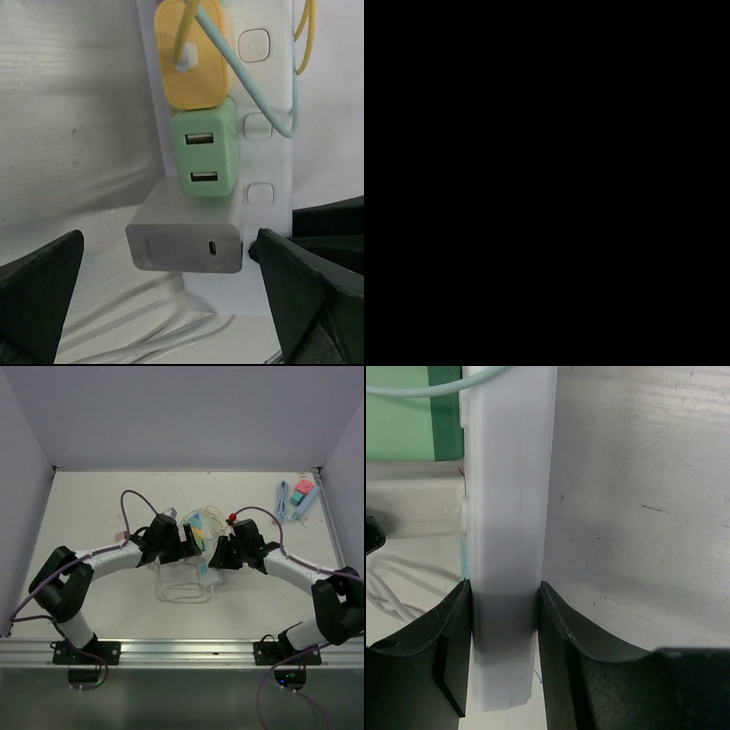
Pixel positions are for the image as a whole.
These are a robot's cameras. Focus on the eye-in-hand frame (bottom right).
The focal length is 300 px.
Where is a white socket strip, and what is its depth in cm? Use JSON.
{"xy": [506, 502], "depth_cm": 11.3}
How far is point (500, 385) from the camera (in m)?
0.10
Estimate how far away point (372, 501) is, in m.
0.13
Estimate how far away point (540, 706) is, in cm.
23.3
